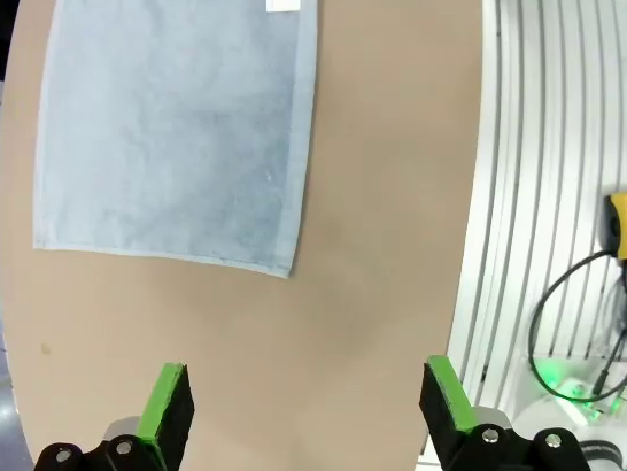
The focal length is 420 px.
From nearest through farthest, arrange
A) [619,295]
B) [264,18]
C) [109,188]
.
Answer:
[264,18] < [109,188] < [619,295]

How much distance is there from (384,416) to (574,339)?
29.4 cm

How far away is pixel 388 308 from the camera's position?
38.1 cm

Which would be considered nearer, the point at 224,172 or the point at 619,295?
the point at 224,172

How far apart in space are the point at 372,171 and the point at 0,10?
113.2cm

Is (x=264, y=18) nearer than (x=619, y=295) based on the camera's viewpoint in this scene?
Yes

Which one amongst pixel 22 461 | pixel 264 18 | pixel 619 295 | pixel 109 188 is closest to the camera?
pixel 264 18

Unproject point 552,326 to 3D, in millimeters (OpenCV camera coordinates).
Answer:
(316, 116, 478)

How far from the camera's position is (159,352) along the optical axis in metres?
0.44

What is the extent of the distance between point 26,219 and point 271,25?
1.280 ft

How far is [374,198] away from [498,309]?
0.25 meters

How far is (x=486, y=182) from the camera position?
476 mm

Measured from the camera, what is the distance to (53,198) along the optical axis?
0.44 metres

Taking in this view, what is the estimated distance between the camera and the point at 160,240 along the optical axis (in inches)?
16.47

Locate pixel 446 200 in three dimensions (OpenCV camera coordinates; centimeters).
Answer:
(11.8, -3.2, 35.9)

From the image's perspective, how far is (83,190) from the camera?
0.43 metres

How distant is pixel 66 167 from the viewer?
17.06 inches

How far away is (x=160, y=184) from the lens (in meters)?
0.41

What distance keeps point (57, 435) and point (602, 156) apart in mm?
868

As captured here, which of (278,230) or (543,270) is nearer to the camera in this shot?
(278,230)

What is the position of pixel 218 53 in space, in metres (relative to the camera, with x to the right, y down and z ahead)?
(-0.093, -0.181, 0.381)

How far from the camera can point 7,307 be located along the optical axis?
489 millimetres

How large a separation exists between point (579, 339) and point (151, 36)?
0.64 meters
